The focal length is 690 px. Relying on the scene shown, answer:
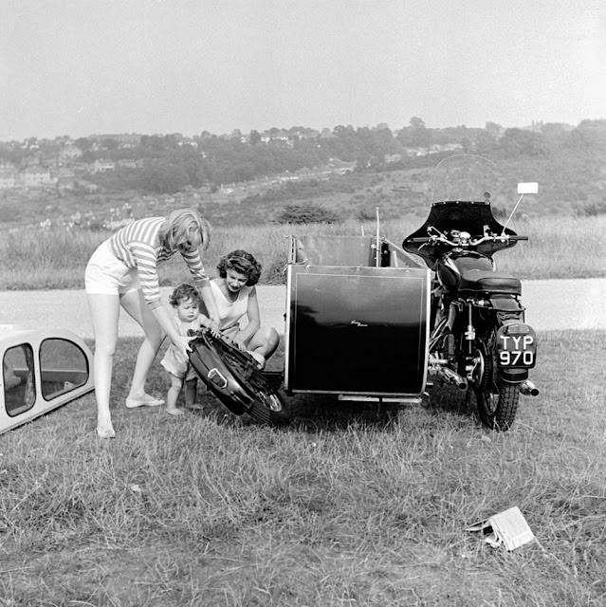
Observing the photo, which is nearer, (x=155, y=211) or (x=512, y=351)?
(x=512, y=351)

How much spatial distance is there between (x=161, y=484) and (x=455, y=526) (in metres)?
1.45

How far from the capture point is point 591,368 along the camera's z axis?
604 centimetres

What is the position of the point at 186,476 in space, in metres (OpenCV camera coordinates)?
(-0.61, 0.90, 3.60)

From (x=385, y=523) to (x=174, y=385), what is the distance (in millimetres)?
2147

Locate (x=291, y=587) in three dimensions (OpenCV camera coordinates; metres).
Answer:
(-0.04, 1.10, 2.68)

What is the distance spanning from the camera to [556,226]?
13461 millimetres

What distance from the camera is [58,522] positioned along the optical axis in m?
3.18

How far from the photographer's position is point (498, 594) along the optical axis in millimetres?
2623

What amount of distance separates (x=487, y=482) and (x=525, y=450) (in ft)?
1.82

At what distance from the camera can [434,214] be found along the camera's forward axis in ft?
17.2

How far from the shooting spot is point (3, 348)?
4348mm

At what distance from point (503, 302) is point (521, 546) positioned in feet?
5.40

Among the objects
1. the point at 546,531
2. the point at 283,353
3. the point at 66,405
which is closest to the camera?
the point at 546,531

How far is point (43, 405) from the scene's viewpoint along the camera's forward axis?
188 inches

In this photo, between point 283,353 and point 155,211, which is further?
point 155,211

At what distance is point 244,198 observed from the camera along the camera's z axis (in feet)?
66.8

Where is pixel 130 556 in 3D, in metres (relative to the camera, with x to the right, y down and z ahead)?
(-0.73, 1.07, 2.93)

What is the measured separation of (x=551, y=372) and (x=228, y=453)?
3.25 m

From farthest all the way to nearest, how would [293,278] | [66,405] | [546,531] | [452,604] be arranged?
[66,405] > [293,278] > [546,531] > [452,604]

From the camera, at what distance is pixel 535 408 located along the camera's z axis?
4918mm

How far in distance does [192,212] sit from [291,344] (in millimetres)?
1062
